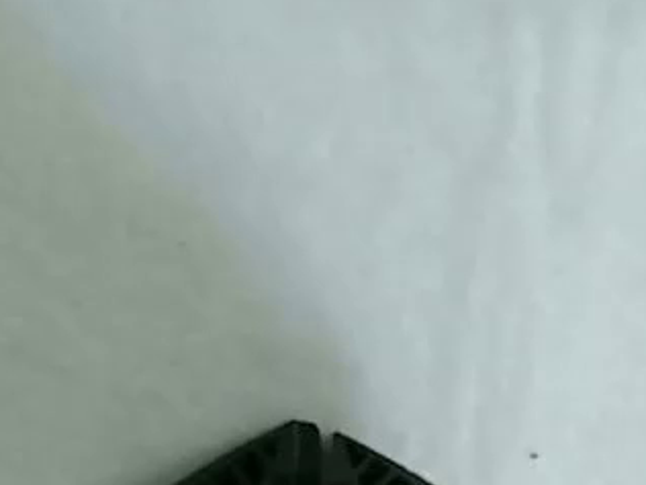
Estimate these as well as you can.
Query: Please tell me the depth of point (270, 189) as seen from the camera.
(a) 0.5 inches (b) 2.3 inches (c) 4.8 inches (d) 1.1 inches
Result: (c)
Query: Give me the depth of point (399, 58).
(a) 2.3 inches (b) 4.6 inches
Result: (b)
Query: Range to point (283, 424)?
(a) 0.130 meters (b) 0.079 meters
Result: (a)
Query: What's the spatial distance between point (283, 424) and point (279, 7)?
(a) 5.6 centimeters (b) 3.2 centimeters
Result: (a)
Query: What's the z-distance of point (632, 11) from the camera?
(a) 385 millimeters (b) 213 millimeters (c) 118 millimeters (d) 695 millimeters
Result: (c)
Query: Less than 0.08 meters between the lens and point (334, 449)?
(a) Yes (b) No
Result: (b)
